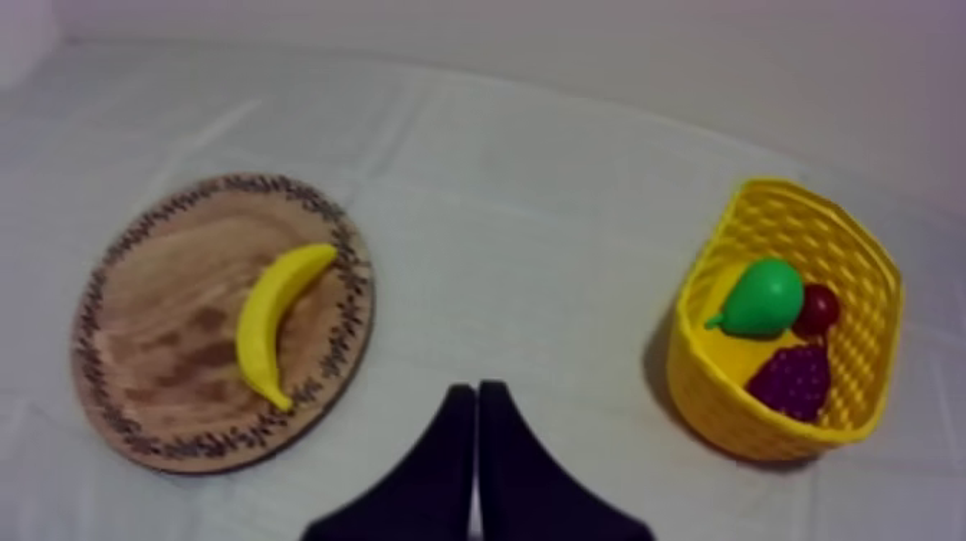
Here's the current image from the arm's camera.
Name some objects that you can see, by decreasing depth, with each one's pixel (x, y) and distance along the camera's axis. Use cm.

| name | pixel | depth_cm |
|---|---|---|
| red toy cherry | [820, 311] | 44.3 |
| green toy pear | [768, 298] | 43.1 |
| yellow banana | [276, 288] | 42.7 |
| round wooden plate | [154, 369] | 41.6 |
| purple toy grapes | [795, 383] | 39.2 |
| yellow basket | [706, 371] | 33.7 |

